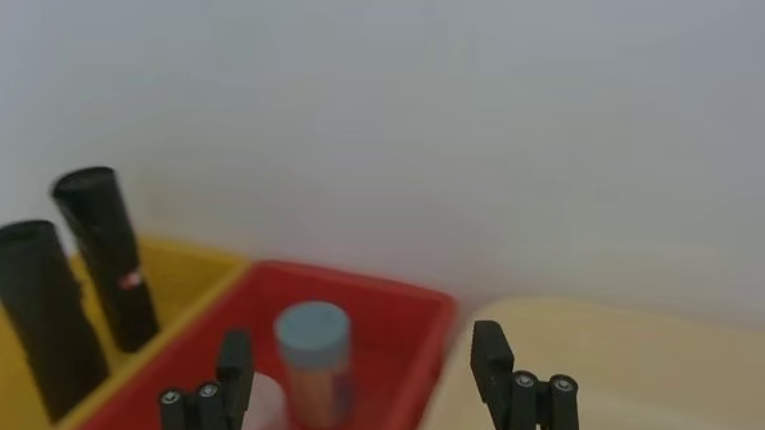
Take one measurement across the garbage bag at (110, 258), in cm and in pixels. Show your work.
Actual span ≈ 4.1 cm
Opposite edges: (87, 268), (136, 248)
Apparent span = √((136 - 87)² + (268 - 248)²) = 53 px
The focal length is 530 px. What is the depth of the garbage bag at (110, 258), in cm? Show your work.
Distance = focal length × actual span / apparent span = 530 × 4.1 / 53 = 41.0 cm
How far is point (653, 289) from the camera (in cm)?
33.3
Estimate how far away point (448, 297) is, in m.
0.395
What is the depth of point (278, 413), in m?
0.286
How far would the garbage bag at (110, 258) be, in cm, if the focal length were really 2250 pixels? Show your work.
Distance = focal length × actual span / apparent span = 2250 × 4.1 / 53 = 174.1 cm
